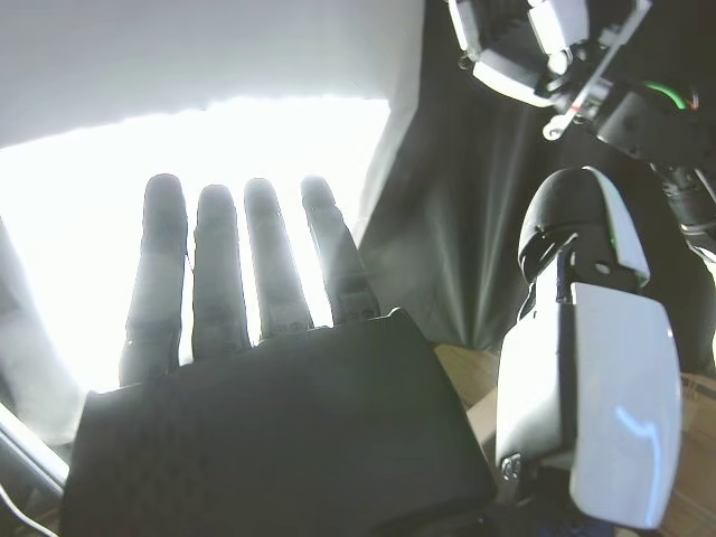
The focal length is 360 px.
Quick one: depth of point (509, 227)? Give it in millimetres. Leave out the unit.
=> 916
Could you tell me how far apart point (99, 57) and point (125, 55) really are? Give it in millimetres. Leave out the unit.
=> 25
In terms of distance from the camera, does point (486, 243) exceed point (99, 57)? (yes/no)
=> yes
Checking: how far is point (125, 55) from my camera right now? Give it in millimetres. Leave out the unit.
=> 342
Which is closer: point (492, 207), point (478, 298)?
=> point (492, 207)
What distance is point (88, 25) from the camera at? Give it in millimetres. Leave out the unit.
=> 309
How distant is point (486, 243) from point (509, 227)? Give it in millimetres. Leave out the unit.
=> 73
